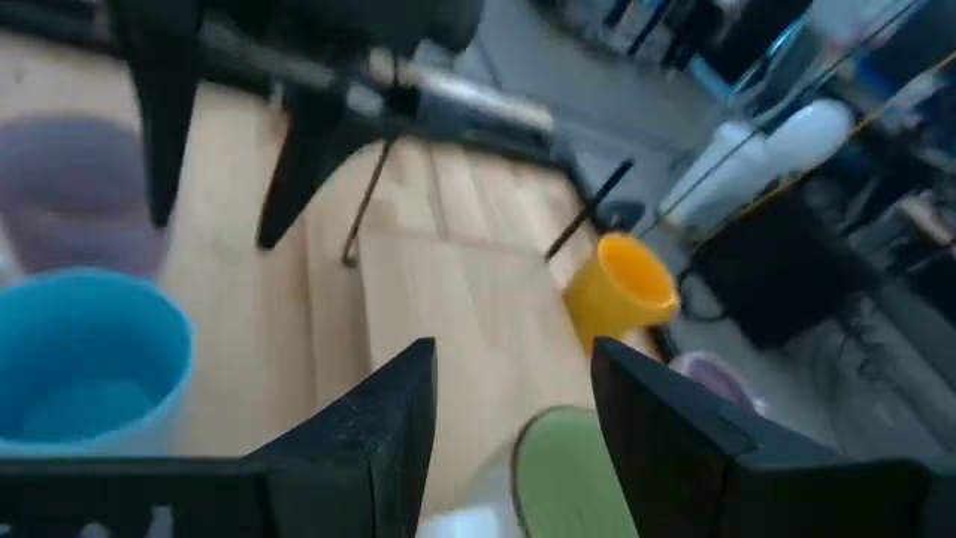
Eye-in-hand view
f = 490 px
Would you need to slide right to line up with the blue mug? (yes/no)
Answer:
No
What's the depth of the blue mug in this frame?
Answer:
Roughly 25.3 centimeters
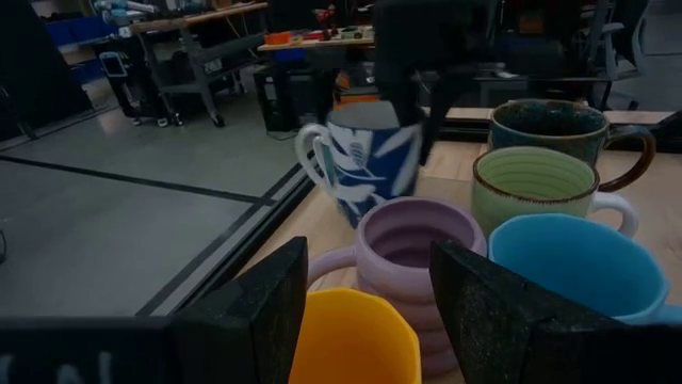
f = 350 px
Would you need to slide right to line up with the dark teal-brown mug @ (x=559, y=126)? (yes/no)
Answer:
Yes
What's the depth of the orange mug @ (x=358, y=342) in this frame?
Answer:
Roughly 20.4 centimeters
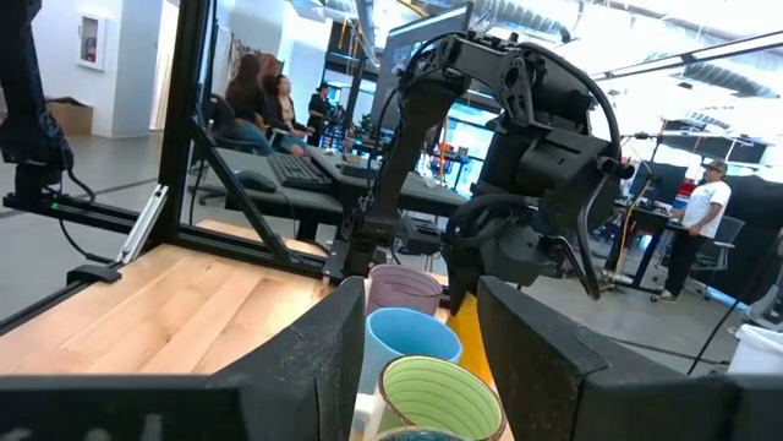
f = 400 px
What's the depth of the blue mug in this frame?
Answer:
Roughly 38.5 centimeters
